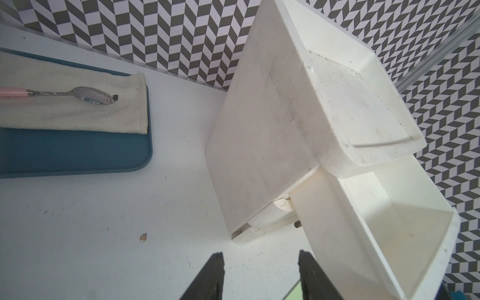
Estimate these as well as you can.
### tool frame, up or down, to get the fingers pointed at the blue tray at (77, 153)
Down.

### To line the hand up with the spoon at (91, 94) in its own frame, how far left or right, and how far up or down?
Left by 29.5 cm, up by 4.9 cm.

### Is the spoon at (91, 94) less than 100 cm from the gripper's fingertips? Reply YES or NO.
YES.

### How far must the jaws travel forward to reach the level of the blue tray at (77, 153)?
17.8 cm.

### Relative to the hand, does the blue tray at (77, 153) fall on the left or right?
Left.

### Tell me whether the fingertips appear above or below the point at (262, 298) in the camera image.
Above.

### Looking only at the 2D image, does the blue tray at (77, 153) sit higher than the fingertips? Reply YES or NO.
YES.

